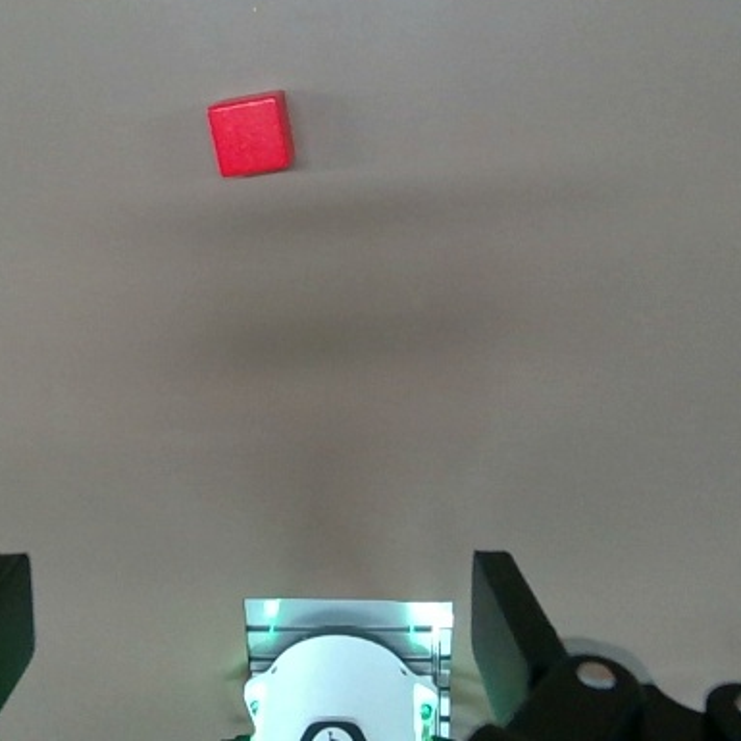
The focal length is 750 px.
How far forward until the jaws are level with the red block at 249,126, in mm? Leave out the unit.
=> 359
the move, not forward, that aims the claw at the red block at 249,126, in mm? Leave out the unit. Use signs: + is right and down.
=> -25, -141
